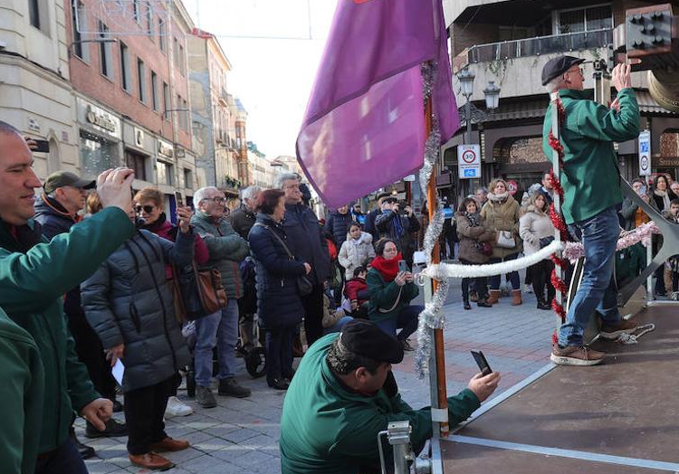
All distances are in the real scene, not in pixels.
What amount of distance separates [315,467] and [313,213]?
14.7ft

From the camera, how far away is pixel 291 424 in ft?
9.69

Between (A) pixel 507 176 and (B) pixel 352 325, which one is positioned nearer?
(B) pixel 352 325

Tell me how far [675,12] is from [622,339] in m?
21.0

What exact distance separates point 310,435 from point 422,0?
191 centimetres

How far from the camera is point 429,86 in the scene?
296 centimetres

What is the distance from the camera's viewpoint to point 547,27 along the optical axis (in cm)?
2323

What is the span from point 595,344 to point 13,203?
4.06m

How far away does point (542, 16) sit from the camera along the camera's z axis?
23246 millimetres

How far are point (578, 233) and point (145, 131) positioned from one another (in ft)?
76.8

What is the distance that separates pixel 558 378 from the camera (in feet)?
13.4

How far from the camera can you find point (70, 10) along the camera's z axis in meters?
17.2

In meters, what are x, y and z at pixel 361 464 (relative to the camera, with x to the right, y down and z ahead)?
(0.10, 0.99, 2.91)

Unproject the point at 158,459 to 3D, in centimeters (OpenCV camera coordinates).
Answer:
(-117, 144, 439)

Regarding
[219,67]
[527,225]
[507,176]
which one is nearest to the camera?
[527,225]

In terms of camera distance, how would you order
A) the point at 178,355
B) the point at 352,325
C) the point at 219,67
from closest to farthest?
the point at 352,325 → the point at 178,355 → the point at 219,67

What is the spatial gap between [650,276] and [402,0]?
15.1 feet

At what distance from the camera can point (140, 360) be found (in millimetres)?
4346

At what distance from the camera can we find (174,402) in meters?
5.78

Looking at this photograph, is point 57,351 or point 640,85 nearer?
point 57,351

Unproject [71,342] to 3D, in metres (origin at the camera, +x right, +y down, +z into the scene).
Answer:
(-1.14, 0.45, 2.88)

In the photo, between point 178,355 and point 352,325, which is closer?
point 352,325

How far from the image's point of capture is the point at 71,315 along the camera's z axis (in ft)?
16.8
